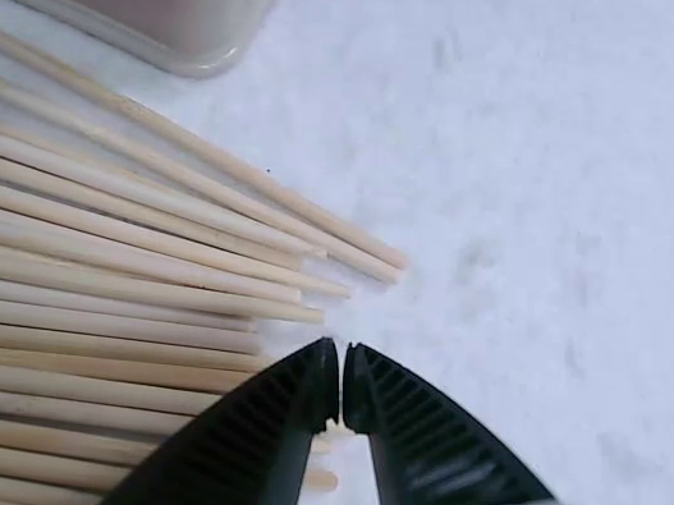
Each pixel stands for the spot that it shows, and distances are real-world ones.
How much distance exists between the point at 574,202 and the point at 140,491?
18.6cm

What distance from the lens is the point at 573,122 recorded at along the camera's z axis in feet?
0.76

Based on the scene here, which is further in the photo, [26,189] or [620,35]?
[620,35]

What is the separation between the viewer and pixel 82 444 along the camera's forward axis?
15.4 cm

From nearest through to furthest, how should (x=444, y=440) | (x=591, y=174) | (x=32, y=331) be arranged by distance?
1. (x=444, y=440)
2. (x=32, y=331)
3. (x=591, y=174)

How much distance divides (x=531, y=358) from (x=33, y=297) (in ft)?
0.50

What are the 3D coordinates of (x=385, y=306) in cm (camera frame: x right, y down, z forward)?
(1.6, 1.7, 18.6)

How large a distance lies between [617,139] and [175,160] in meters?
0.17

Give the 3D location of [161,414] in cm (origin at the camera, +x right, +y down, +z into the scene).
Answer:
(-4.8, 4.5, 16.1)

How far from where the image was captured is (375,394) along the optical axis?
110 millimetres

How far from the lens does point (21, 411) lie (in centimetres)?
15.5

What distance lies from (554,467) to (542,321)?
48mm

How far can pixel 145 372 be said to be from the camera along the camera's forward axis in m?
0.17

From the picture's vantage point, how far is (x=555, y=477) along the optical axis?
180mm

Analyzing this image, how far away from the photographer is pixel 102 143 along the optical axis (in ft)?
0.60

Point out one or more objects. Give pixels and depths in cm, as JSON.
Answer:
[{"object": "chopsticks", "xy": [122, 283], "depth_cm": 17.1}]

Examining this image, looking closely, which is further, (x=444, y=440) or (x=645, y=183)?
(x=645, y=183)

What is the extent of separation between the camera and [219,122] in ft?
0.64
